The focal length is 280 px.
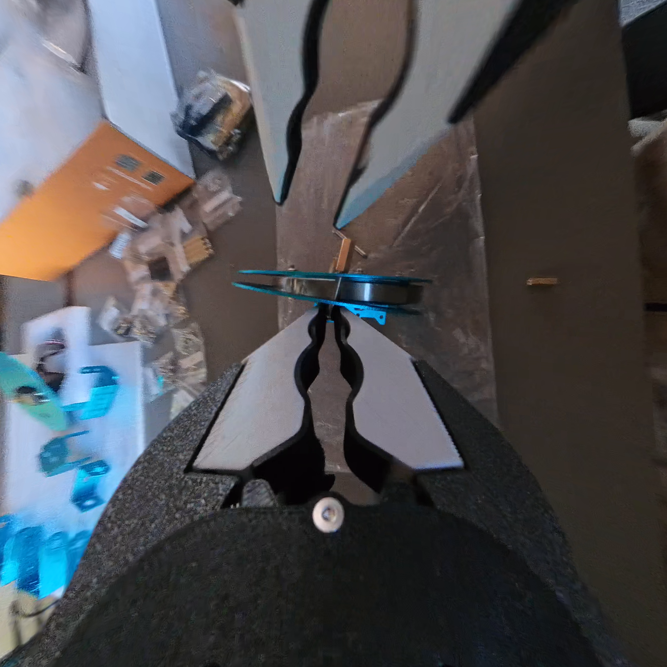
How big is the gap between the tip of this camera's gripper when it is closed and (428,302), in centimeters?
9.7

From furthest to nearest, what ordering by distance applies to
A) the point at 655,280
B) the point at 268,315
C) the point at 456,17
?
the point at 268,315 > the point at 655,280 > the point at 456,17

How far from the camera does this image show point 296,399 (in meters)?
0.08

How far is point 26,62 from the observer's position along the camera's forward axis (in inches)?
12.54

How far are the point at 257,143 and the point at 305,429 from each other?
30.5cm

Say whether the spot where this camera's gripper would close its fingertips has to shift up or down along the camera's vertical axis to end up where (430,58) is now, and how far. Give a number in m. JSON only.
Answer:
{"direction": "up", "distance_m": 0.066}

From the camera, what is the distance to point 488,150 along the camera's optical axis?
0.20m

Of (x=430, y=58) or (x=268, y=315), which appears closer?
(x=430, y=58)

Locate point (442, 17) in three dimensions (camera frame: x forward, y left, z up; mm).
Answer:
(75, -29, 85)

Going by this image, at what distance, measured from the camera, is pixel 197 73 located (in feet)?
1.02

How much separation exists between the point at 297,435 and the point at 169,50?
48.1 centimetres

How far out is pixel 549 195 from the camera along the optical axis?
19.1 cm

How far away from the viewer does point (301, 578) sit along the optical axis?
0.04 m

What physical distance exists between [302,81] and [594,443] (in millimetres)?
249

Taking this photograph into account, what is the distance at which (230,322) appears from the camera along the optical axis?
28.1 cm

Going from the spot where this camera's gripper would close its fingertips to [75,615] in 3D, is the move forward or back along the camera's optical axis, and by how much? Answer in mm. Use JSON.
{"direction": "back", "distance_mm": 110}

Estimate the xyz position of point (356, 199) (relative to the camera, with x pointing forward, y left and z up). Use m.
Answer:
(0.122, -0.010, 0.058)

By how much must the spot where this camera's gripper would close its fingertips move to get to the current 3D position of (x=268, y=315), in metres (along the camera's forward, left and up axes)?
(0.114, 0.062, 0.003)

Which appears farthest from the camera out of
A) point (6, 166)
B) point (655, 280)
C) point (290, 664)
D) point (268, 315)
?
point (6, 166)

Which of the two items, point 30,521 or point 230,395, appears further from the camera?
point 30,521

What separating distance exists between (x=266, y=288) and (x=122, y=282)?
0.30 meters

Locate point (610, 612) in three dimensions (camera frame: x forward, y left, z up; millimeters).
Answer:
(173, -171, -172)

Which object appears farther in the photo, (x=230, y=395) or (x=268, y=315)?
(x=268, y=315)

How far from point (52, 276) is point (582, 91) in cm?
59.2

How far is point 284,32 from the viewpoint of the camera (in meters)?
0.08

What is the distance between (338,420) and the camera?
0.24 meters

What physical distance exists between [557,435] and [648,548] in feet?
0.25
